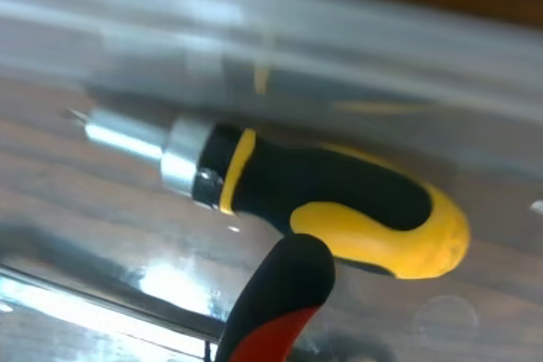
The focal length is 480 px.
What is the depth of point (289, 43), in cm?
14.7
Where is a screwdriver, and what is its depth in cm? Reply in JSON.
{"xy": [329, 193], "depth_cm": 13.0}
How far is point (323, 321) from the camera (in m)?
0.164
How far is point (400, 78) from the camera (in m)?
0.146
